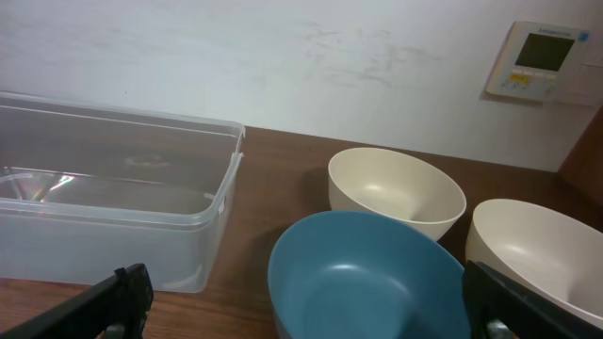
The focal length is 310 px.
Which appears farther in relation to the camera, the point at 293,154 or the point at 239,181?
the point at 293,154

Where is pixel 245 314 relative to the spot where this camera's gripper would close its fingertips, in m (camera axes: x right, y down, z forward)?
(-0.046, 0.092, 0.169)

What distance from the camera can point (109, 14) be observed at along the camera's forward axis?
21.37 inches

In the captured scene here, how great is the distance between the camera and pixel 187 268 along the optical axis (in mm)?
247

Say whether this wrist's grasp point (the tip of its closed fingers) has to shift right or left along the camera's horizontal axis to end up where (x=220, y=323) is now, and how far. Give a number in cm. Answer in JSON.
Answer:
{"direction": "left", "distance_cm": 6.6}

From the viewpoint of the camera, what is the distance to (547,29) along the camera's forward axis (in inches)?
19.91

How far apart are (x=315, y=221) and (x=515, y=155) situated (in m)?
0.561

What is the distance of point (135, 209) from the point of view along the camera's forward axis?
0.359m

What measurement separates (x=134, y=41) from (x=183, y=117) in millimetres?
318

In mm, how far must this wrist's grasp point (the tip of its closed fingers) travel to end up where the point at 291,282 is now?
186

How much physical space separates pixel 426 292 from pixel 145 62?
0.603 meters

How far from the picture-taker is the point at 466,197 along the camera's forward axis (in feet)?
1.623

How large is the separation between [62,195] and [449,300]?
431mm

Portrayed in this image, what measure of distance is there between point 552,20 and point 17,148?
81.7 centimetres

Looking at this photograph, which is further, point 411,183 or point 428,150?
point 428,150

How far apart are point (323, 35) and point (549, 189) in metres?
0.506

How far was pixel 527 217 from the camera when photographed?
37.1 cm

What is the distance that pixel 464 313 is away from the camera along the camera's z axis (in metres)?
0.235

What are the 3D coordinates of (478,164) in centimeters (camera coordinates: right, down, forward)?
(36.4, -0.8, 61.7)

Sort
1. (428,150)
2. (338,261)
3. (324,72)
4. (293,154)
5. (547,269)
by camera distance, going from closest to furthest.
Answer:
(338,261) → (547,269) → (293,154) → (324,72) → (428,150)

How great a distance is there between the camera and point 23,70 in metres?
0.595

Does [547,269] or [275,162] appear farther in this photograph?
[275,162]

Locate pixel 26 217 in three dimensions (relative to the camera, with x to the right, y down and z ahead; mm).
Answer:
(-193, 35, 215)

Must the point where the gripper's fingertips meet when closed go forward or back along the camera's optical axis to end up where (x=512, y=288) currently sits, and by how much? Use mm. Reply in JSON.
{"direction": "back", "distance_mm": 21}

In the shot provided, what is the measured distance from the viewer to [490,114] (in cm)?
59.2

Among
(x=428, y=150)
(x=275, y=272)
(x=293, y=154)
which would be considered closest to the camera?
(x=275, y=272)

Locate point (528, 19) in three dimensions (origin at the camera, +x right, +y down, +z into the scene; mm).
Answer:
(384, -250, 507)
